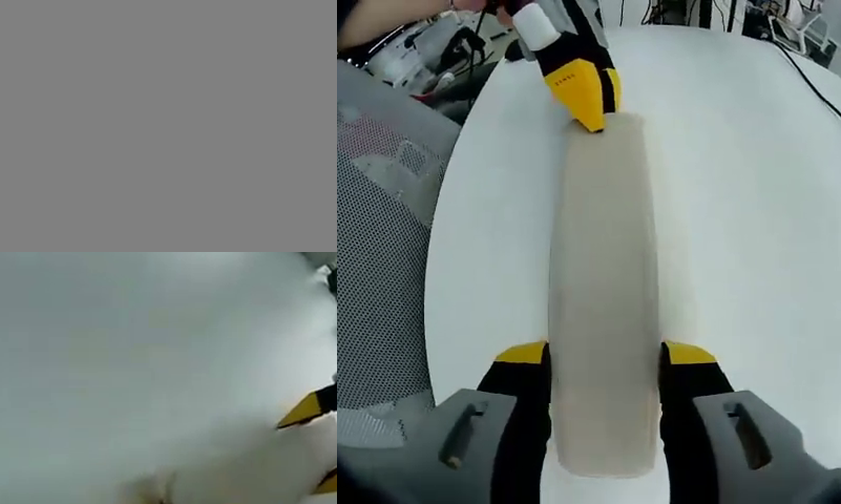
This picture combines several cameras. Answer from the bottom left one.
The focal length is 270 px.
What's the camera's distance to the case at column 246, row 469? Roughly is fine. 15 centimeters
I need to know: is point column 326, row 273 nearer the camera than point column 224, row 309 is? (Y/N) N
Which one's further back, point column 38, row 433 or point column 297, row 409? Point column 297, row 409
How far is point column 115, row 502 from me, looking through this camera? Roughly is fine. 13 centimeters
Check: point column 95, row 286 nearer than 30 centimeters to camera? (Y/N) Y
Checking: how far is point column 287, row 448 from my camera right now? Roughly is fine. 20 centimeters
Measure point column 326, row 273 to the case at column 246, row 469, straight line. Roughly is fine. 97 centimeters
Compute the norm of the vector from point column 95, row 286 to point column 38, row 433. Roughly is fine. 12 centimeters
